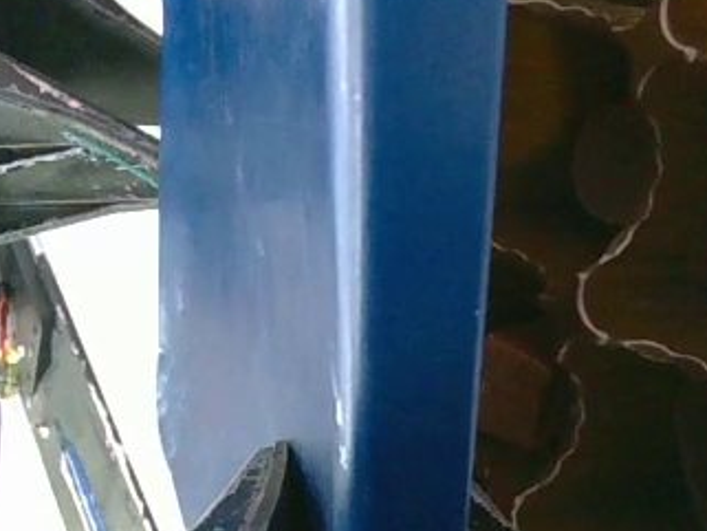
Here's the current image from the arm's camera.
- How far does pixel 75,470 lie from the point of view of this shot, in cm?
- approx. 55.4 cm
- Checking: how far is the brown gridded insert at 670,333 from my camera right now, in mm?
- approx. 151 mm
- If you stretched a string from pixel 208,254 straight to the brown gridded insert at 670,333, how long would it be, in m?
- approx. 0.082 m
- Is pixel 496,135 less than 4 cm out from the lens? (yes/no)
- no
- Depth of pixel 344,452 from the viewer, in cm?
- approx. 8.5 cm
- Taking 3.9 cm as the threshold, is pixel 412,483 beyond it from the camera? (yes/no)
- yes
